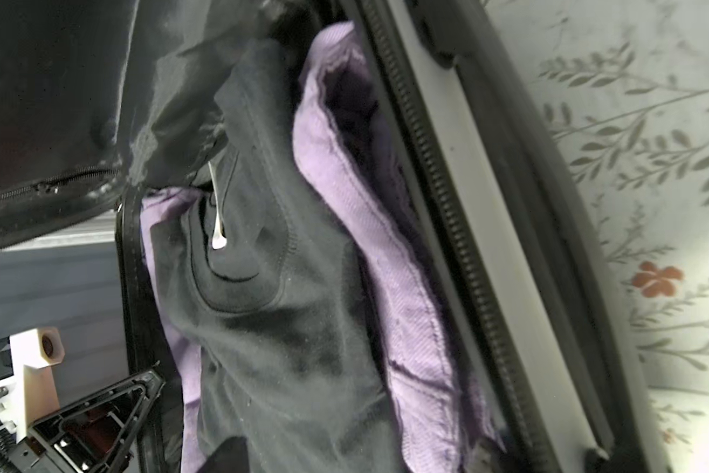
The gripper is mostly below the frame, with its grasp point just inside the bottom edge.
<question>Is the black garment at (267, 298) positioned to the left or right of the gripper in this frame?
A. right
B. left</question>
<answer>B. left</answer>
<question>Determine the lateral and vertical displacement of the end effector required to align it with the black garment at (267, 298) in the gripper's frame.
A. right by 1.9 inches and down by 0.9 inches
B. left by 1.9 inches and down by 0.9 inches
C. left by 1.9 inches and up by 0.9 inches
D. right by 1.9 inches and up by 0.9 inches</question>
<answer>B. left by 1.9 inches and down by 0.9 inches</answer>
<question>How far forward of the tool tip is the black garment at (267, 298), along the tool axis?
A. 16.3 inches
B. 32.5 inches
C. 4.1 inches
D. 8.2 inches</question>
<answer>C. 4.1 inches</answer>
